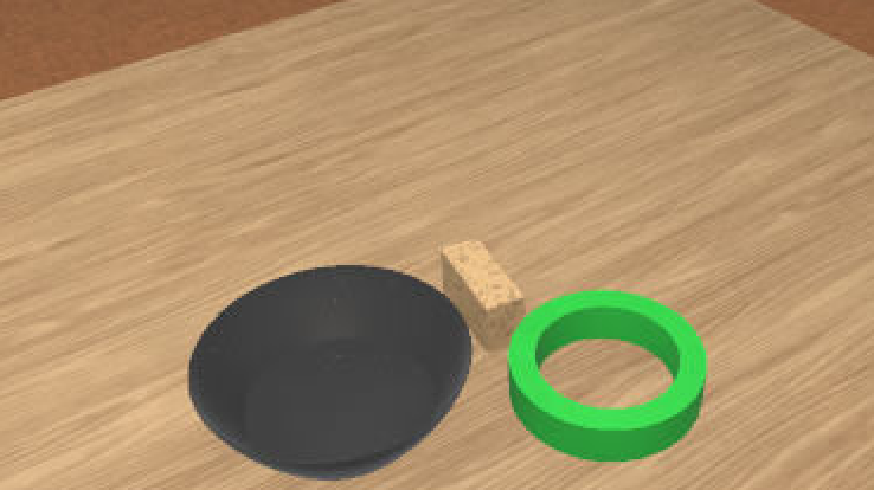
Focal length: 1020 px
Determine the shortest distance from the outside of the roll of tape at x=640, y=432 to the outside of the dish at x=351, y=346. Approx. 1.0 inches
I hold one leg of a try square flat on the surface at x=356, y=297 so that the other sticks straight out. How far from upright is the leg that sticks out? Approx. 61 degrees
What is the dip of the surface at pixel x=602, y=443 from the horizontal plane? Approx. 90 degrees
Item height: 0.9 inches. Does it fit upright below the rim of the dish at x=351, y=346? Yes
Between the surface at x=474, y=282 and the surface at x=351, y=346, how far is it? Approx. 3.0 inches
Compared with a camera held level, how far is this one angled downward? Approx. 38 degrees
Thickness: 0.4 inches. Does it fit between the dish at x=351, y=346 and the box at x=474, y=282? Yes
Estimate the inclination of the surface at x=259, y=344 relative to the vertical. Approx. 33 degrees
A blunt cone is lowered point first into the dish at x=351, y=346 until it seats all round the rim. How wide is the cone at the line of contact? Approx. 5.4 inches
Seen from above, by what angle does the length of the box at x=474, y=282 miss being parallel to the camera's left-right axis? Approx. 66 degrees
